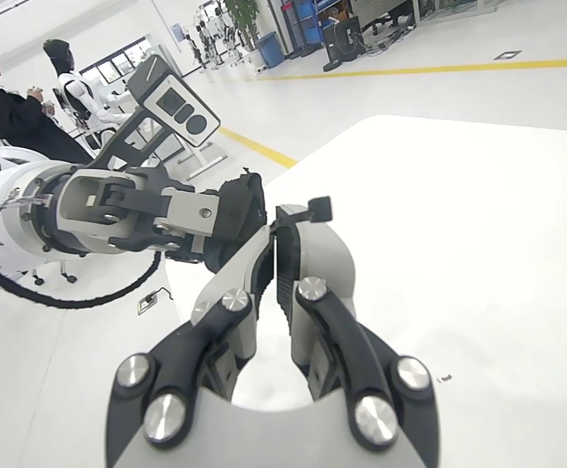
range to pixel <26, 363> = 66 inches
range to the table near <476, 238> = 13 inches
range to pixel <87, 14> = 189 inches
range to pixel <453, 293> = 12 inches
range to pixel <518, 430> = 8 inches
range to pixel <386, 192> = 18 inches
